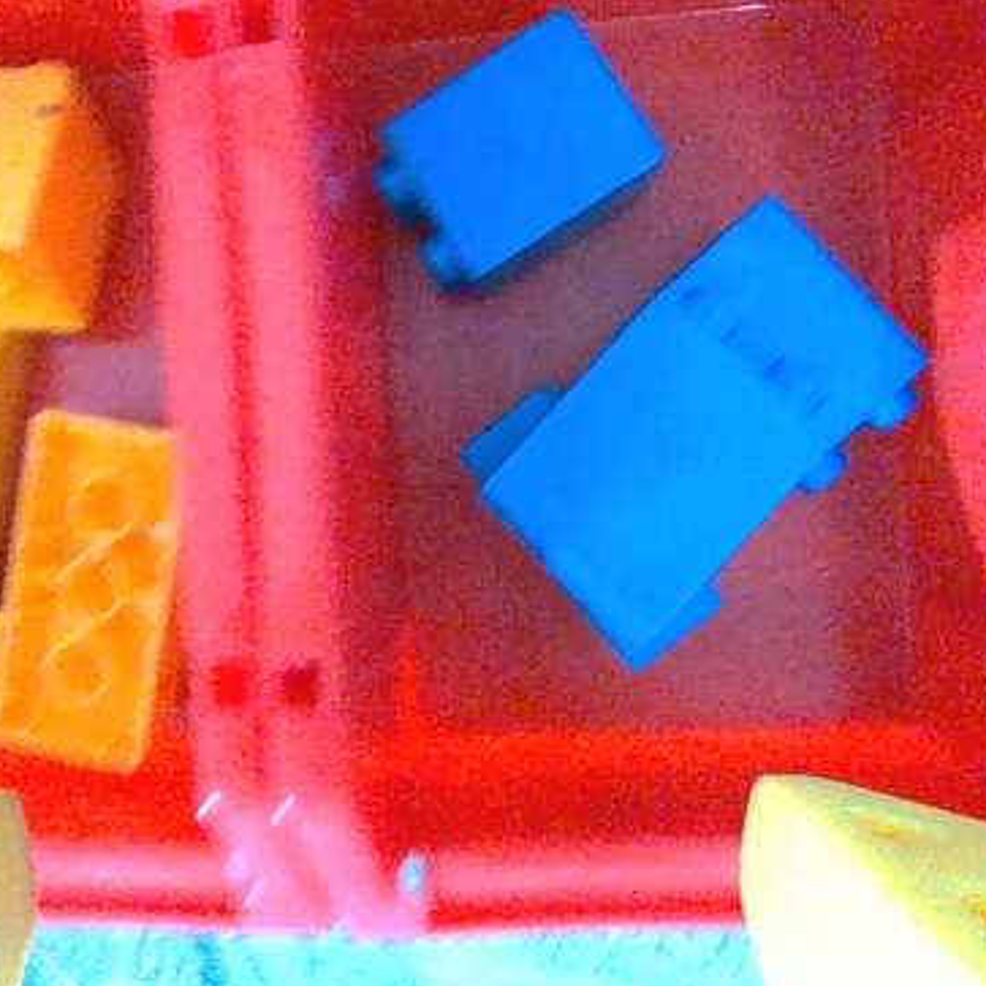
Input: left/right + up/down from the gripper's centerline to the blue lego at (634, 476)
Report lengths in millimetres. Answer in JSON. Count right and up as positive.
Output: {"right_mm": 35, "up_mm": 4}
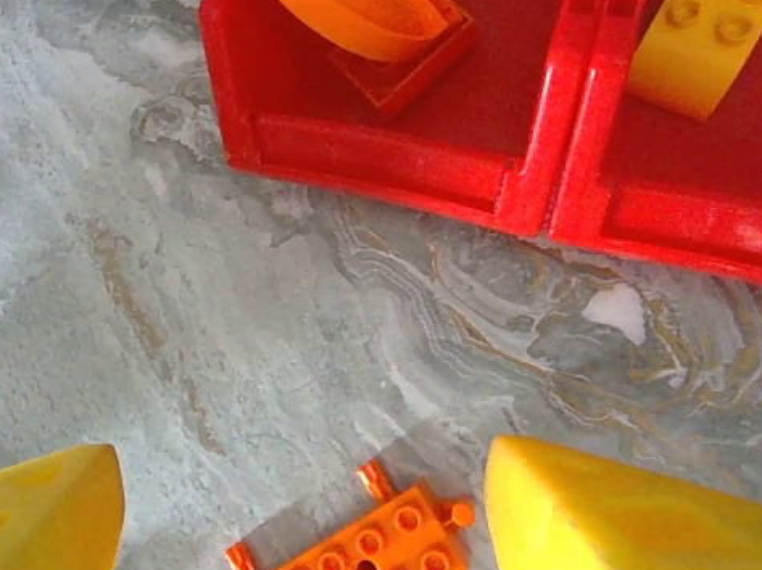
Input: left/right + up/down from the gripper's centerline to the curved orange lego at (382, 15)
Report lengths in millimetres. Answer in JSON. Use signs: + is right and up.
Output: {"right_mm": 28, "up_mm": 48}
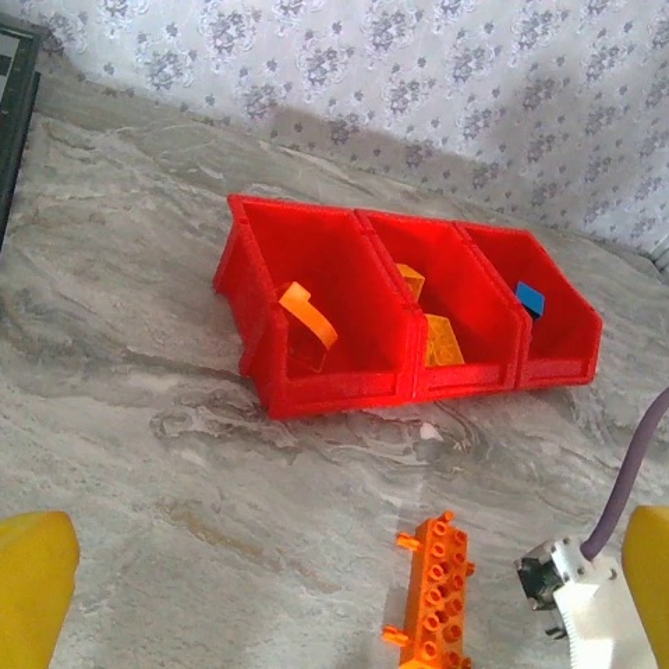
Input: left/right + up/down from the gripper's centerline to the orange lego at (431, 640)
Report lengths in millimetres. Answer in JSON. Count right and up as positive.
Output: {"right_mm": 52, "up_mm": -233}
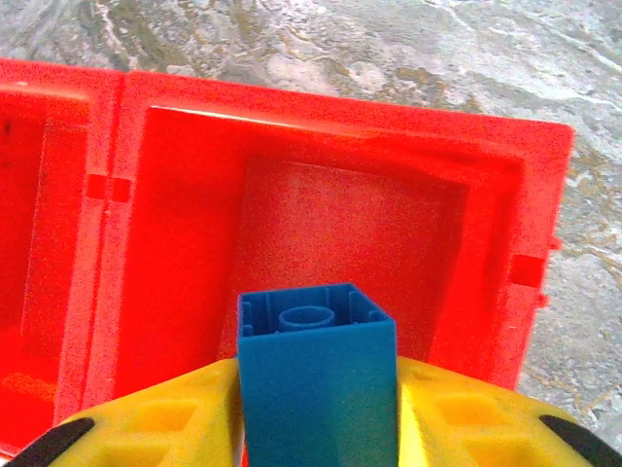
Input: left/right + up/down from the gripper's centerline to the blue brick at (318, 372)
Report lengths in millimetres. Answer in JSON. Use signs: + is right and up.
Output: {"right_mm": 0, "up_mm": 17}
